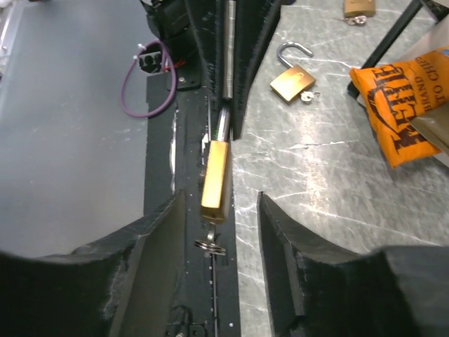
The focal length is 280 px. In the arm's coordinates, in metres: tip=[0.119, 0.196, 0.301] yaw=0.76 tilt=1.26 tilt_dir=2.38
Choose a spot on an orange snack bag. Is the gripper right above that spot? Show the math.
Orange snack bag: at (407, 105)
Spot straight below the gripper: (219, 201)
Error right in the picture: about 0.226 m
Error up in the picture: about 0.194 m
Picture right, in the arm's axes = (cos(yaw), sin(yaw)) = (cos(0.76), sin(0.76)) = (0.725, 0.689)
Picture up, in the arm's axes = (-sin(yaw), cos(yaw)) = (-0.689, 0.725)
Move = error right * picture right + error up * picture up = 0.226 * (0.725, 0.689) + 0.194 * (-0.689, 0.725) = (0.030, 0.296) m
Target = tip + move = (0.119, 0.196) + (0.030, 0.296) = (0.149, 0.492) m
Distance to move = sqrt(0.030^2 + 0.296^2) = 0.298 m
Lined up (within 0.02 m)? 0.298 >= 0.02, so no
